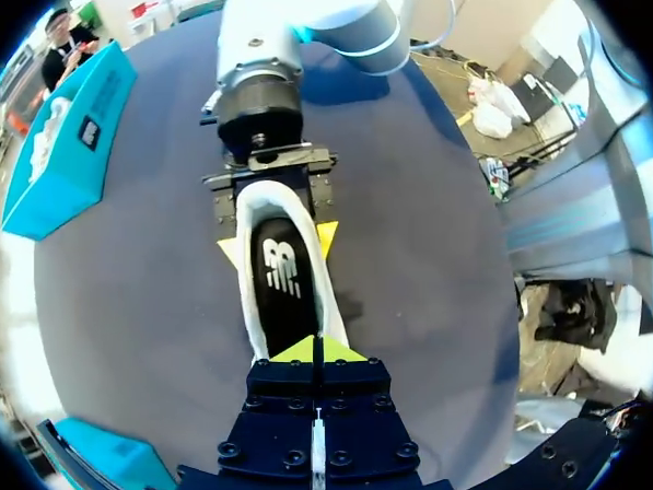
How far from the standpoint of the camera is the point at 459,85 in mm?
1462

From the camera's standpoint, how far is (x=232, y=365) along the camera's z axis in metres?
0.23

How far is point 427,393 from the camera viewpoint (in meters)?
0.24

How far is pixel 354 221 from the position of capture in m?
0.28

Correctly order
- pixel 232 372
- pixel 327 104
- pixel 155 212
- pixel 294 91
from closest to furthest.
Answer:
pixel 294 91 < pixel 232 372 < pixel 155 212 < pixel 327 104

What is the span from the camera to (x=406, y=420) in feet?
0.77

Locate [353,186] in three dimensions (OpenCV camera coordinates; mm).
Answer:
(35, -74, 287)

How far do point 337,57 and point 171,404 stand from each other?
0.64 m

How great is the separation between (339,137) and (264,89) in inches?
7.08

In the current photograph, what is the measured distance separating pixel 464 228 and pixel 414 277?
0.378ft

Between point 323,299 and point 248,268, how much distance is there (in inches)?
2.55

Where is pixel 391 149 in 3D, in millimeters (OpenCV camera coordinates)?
(94, -138, 306)

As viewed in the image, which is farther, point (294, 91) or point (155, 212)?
point (155, 212)

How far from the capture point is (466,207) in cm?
30.3

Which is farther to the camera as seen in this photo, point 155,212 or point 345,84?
point 345,84

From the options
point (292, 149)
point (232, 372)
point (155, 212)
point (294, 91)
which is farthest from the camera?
point (155, 212)

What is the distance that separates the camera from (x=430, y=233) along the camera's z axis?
0.939ft

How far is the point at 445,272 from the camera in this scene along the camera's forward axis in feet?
0.91

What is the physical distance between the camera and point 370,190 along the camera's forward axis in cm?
28.8

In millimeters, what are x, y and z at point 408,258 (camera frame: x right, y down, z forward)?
(102, 17, 276)

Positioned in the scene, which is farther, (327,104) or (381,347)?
(327,104)

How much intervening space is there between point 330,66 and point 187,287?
431 mm

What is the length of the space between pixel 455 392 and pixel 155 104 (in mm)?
701
